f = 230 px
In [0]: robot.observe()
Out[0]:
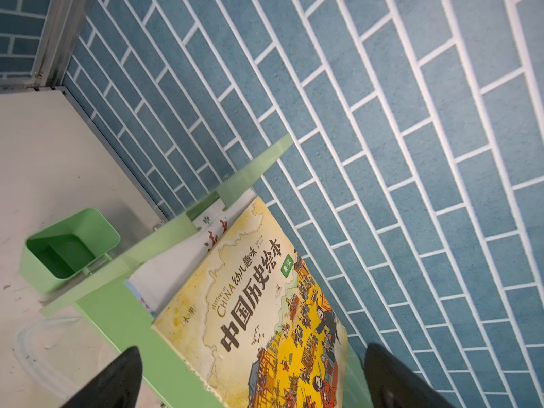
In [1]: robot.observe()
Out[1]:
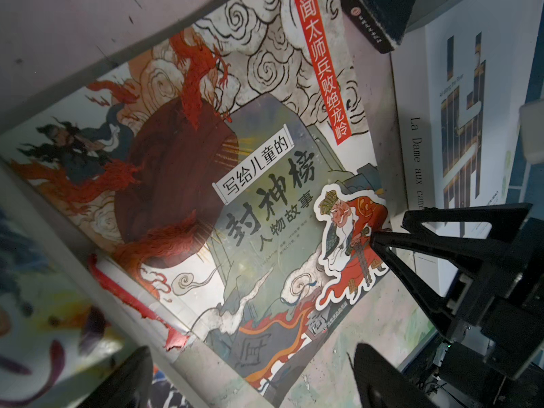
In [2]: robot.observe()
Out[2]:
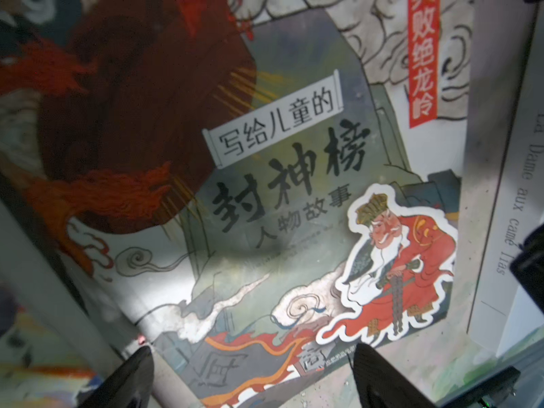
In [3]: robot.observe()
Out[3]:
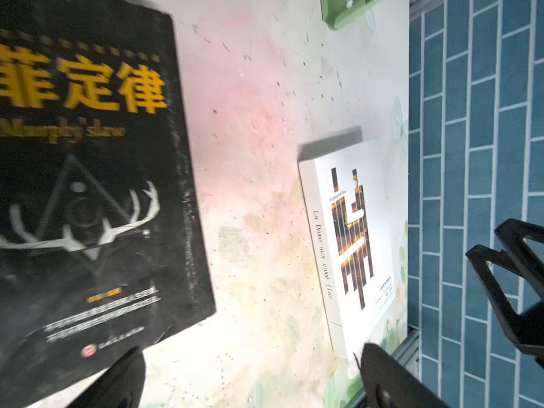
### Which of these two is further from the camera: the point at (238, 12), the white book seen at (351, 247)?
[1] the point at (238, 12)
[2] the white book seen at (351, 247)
[2] the white book seen at (351, 247)

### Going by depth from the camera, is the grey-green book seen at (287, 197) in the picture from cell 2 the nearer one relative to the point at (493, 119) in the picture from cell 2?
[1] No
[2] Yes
[2] Yes

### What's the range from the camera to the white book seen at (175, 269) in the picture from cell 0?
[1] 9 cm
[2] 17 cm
[2] 17 cm

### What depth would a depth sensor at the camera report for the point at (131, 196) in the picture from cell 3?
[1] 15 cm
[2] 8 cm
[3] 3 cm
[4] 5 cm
[1] 15 cm

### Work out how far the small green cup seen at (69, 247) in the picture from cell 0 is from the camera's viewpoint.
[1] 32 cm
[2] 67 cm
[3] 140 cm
[1] 32 cm

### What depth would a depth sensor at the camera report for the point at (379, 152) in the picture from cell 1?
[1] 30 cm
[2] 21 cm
[2] 21 cm

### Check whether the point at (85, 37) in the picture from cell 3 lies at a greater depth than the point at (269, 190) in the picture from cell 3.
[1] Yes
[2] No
[2] No

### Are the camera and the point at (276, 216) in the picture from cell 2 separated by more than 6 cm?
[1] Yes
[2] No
[1] Yes

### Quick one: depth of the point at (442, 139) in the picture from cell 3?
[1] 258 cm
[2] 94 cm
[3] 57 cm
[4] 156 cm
[3] 57 cm

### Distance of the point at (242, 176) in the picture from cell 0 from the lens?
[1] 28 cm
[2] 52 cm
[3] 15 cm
[3] 15 cm

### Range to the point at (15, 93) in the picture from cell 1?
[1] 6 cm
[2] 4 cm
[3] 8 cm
[3] 8 cm

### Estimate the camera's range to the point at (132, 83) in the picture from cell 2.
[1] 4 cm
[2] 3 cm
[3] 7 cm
[3] 7 cm

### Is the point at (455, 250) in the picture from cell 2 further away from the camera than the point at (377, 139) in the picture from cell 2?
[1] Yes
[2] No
[1] Yes

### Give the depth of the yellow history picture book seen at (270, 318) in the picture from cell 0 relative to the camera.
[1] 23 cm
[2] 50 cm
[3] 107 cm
[1] 23 cm

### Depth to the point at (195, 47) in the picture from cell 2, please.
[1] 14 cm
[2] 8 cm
[2] 8 cm

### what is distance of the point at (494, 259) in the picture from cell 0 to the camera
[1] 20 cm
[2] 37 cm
[2] 37 cm

